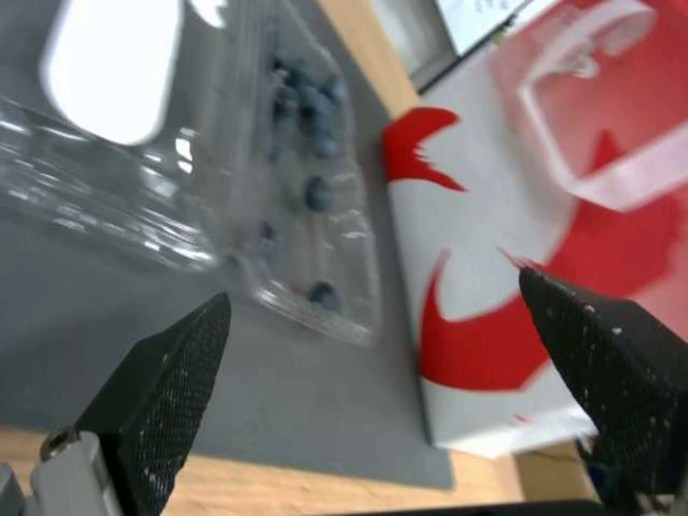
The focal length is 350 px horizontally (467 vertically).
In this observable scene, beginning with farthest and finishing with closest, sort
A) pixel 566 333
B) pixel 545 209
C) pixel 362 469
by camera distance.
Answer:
pixel 545 209
pixel 362 469
pixel 566 333

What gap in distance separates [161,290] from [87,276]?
26mm

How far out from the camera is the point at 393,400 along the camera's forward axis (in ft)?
0.905

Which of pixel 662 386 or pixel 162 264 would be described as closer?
pixel 662 386

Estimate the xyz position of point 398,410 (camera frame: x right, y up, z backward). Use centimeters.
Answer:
(4.4, -8.6, -27.8)

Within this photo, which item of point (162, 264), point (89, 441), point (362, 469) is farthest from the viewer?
point (362, 469)

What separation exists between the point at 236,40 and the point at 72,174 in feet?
0.495

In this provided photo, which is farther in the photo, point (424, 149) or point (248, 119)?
point (424, 149)

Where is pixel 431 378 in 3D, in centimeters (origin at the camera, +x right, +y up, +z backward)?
(8.1, -7.9, -32.7)

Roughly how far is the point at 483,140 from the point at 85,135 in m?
0.324

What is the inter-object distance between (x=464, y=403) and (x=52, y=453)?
295 mm

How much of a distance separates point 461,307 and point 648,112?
176mm

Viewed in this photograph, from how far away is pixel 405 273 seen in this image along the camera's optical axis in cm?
37.3

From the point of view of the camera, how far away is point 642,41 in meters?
0.275

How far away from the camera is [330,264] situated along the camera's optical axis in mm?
259

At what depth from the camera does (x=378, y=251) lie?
1.115ft

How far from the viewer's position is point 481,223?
1.080ft

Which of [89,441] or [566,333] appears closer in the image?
[89,441]

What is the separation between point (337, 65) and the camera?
408 mm

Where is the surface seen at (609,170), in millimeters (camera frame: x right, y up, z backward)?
(187, 49, -246)

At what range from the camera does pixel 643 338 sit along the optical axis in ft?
0.255

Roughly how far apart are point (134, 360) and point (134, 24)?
10.6 cm

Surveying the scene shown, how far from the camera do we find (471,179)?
34.6 cm
